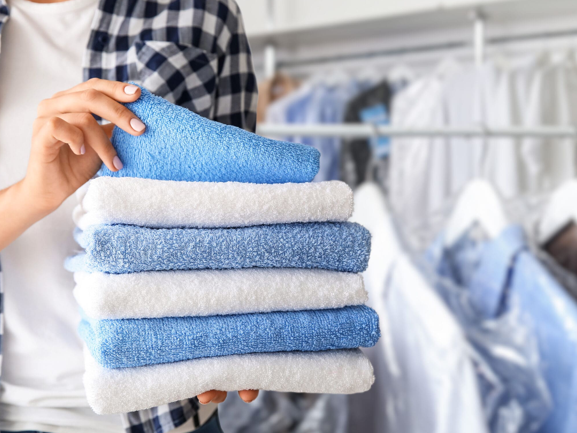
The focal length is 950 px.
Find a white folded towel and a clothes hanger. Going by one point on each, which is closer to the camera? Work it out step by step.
White folded towel: at (213, 292), depth ≈ 101.9 cm
Clothes hanger: at (574, 212), depth ≈ 179.2 cm
Compare the depths: 101.9 < 179.2
Answer: white folded towel
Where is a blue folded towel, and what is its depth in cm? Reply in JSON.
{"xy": [223, 246], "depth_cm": 101.8}
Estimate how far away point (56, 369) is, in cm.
119.4
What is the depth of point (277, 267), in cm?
104.9
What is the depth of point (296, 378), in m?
1.059
